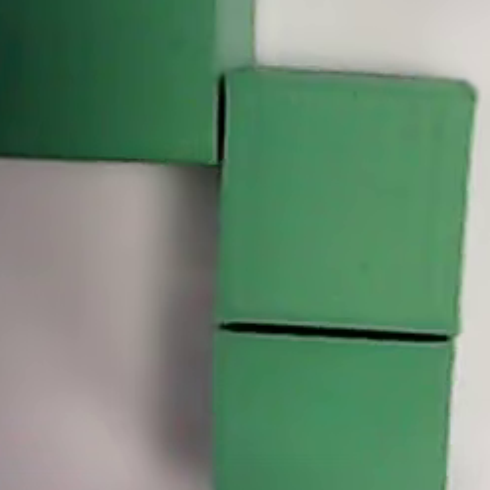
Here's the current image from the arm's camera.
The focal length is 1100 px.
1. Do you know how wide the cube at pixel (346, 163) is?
0.021 m
